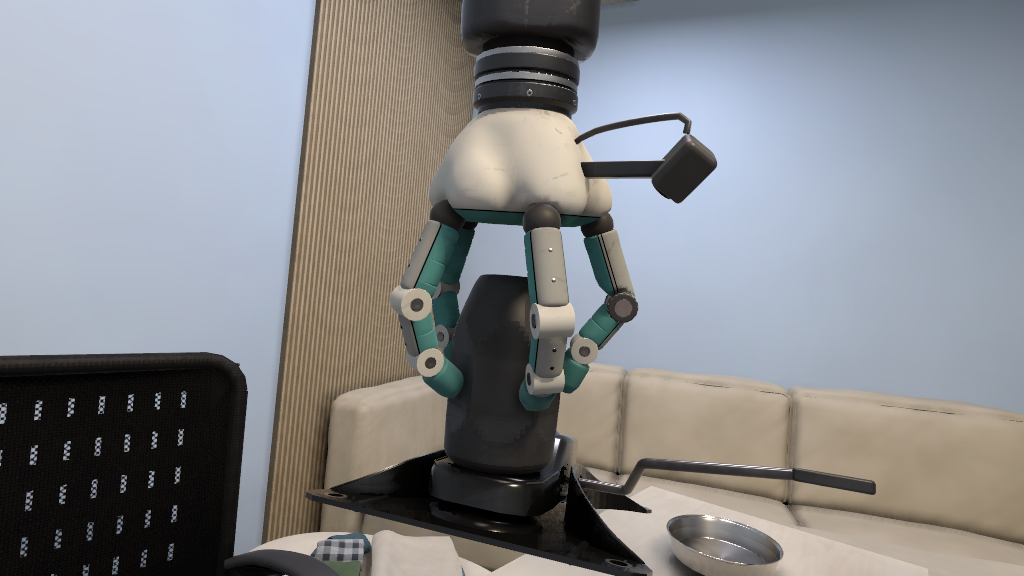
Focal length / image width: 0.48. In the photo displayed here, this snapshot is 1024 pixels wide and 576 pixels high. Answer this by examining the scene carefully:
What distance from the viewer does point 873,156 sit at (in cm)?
203.4

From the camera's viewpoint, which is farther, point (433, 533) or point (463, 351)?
point (433, 533)

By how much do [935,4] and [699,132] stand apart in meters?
0.985

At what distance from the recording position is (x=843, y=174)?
2.063 metres

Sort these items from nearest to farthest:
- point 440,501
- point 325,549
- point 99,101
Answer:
point 440,501, point 99,101, point 325,549

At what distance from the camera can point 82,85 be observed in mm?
929

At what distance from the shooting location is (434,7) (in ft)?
7.028

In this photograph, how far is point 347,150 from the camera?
165.2cm

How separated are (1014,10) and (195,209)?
289.7 centimetres

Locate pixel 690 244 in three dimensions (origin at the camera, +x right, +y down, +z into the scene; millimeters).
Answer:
(791, -193, 2227)

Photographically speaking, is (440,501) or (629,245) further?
(629,245)

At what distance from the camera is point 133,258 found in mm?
1037

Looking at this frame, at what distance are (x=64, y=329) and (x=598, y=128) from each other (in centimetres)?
110.9

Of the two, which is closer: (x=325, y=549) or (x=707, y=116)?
(x=325, y=549)

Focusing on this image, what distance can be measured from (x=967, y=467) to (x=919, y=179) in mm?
1080

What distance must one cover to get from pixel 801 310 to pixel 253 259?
2030 millimetres

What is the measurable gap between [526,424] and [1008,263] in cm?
245.1

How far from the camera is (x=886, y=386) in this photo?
6.465 ft

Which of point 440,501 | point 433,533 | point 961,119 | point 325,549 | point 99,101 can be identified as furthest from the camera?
point 961,119

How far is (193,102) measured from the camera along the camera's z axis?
1140 millimetres

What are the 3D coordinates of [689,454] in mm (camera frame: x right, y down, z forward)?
(654, 614, 1853)

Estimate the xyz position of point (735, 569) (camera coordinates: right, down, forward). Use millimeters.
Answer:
(281, 353, 631)

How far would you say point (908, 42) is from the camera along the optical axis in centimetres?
202.3
